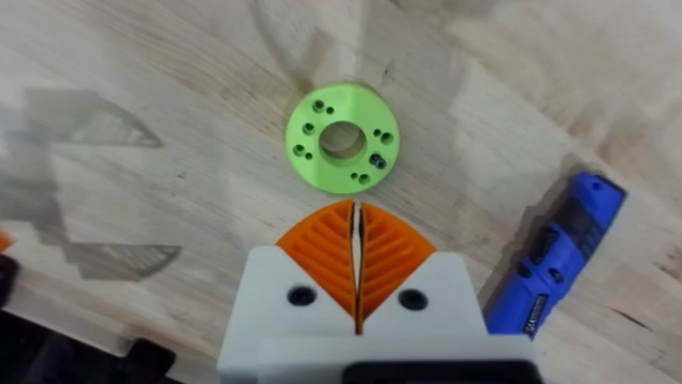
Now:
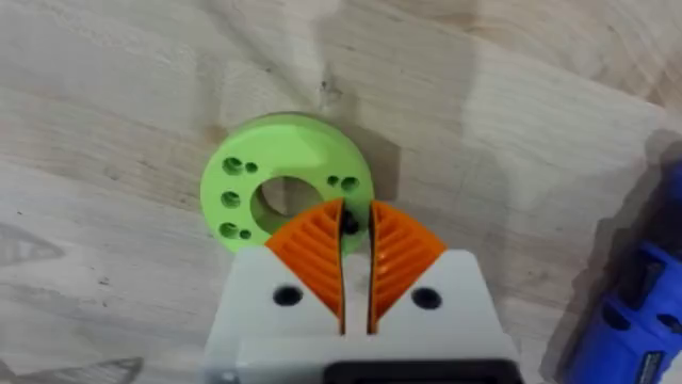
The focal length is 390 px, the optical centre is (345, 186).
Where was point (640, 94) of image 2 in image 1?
[564, 127]
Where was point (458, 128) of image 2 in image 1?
[457, 122]
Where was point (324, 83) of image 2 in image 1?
[386, 71]
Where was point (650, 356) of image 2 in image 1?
[540, 298]
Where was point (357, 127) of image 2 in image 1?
[397, 105]
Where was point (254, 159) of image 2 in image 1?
[333, 105]
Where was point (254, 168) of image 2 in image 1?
[331, 110]
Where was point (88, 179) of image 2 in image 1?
[207, 95]
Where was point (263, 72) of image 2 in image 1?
[351, 54]
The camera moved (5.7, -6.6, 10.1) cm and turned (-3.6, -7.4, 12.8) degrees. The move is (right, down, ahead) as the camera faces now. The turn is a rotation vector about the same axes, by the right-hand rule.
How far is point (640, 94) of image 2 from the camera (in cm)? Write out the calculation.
Match in image 1: (564, 127)
Lens distortion: small
Corrected for the turn = (564, 127) rotated by (3.6, 7.4, -12.8) degrees = (616, 37)
Parallax in y = 37 - 94 = -57 px
Pixels from centre = 37 - 186 = -149 px
Depth = (focal length × move down - pixels from centre × move ahead) / parallax = (390 × (-6.6) - (-149) × 10.1) / (-57) = (-2574 - (-1504.9)) / (-57) = -1069.1 / (-57) = 18.8 cm
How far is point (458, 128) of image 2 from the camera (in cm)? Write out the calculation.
Match in image 1: (457, 122)
Lens distortion: small
Corrected for the turn = (457, 122) rotated by (3.6, 7.4, -12.8) degrees = (494, 63)
Parallax in y = 63 - 128 = -65 px
Pixels from centre = 63 - 186 = -123 px
Depth = (focal length × move down - pixels from centre × move ahead) / parallax = (390 × (-6.6) - (-123) × 10.1) / (-65) = (-2574 - (-1242.3)) / (-65) = -1331.7 / (-65) = 20.5 cm
